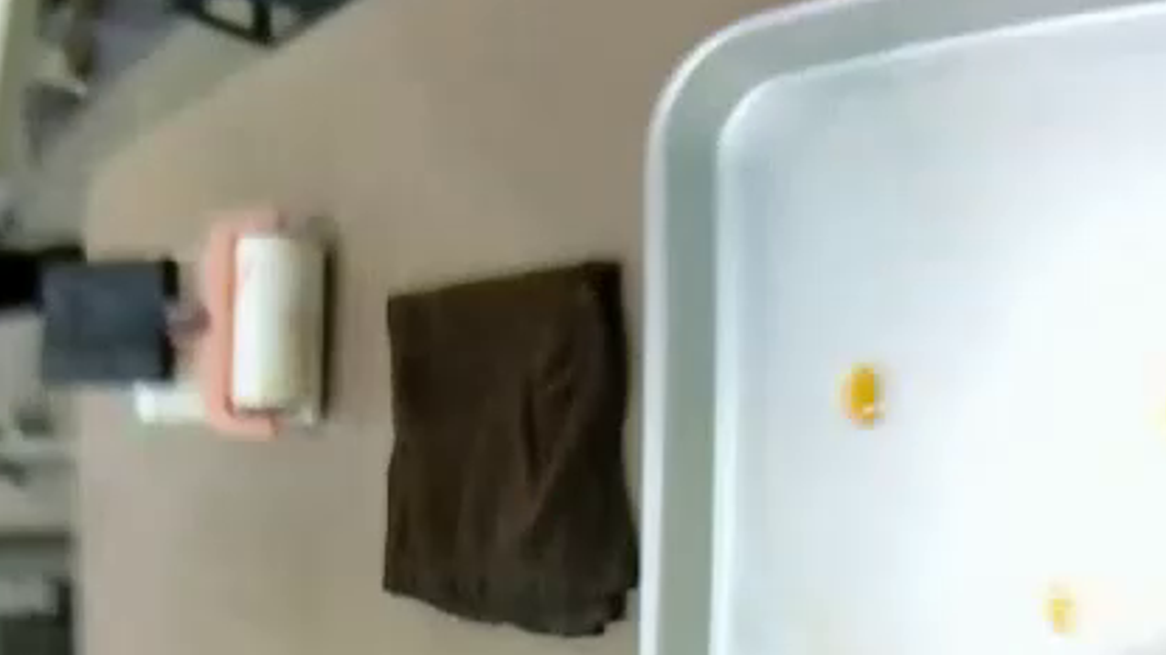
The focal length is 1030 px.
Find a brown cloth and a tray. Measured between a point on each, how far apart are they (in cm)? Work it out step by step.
Brown cloth: pixel (509, 510), depth ≈ 47.1 cm
Tray: pixel (1080, 186), depth ≈ 28.7 cm
Difference in the image plane ≈ 21.4 cm
Depth difference = 47.1 - 28.7 = 18.4 cm
Total distance = sqrt(difference in the image plane^2 + depth difference^2) = sqrt(21.4^2 + 18.4^2) = 28.2 cm
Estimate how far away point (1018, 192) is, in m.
0.304
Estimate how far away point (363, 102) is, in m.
0.592
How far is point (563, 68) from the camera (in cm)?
46.5
